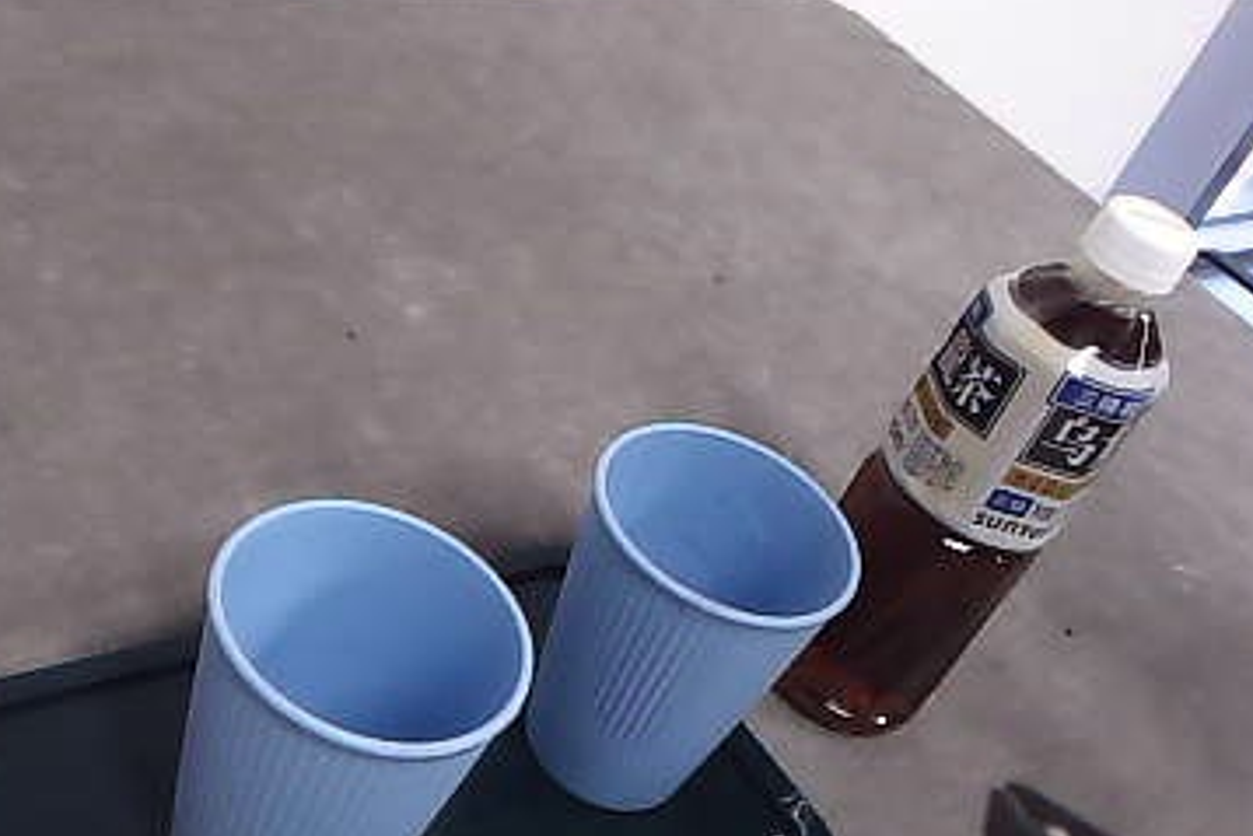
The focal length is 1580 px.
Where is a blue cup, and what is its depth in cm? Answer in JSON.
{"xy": [715, 554], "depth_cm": 51.0}
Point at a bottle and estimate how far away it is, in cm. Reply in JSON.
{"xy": [1051, 369], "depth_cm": 47.8}
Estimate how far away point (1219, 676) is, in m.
0.692
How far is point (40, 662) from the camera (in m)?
0.489
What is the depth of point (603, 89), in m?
0.926
